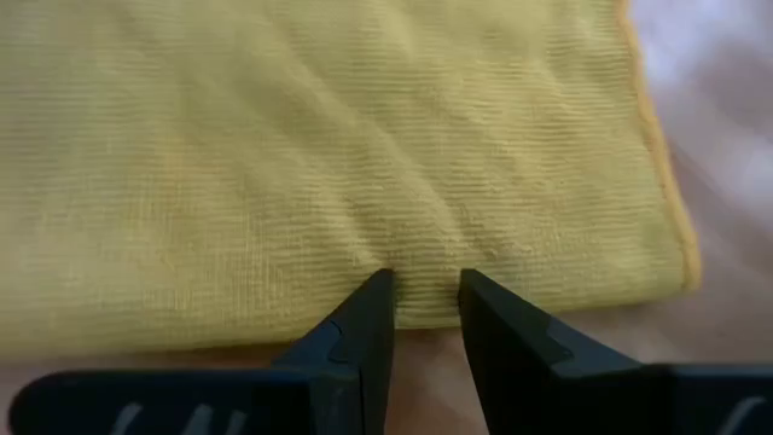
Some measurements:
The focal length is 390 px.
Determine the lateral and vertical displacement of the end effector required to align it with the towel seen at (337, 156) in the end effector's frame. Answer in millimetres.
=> The in-plane displacement from the gripper axis to the towel seen at (337, 156) amounts to 26 mm to the left and 32 mm up.
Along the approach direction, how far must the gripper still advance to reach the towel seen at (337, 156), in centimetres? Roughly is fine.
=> The towel seen at (337, 156) is 2 cm ahead.
